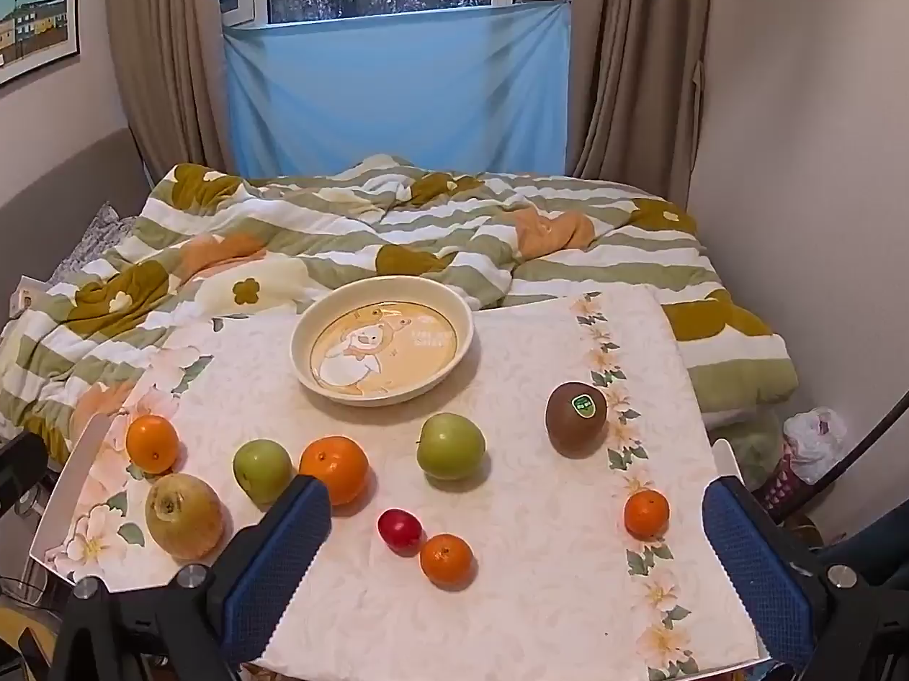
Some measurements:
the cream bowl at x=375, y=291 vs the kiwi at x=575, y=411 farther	The cream bowl.
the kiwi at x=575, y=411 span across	0.052 metres.
